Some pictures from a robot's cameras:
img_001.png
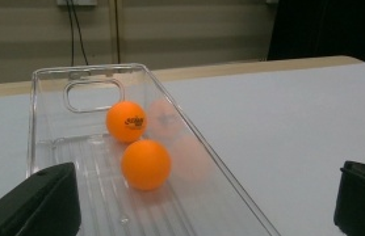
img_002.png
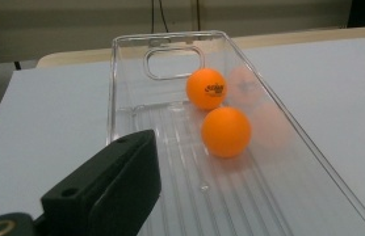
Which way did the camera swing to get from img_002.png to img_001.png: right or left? Right
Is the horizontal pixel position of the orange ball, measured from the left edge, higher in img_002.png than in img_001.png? Yes
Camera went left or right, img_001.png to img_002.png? Left
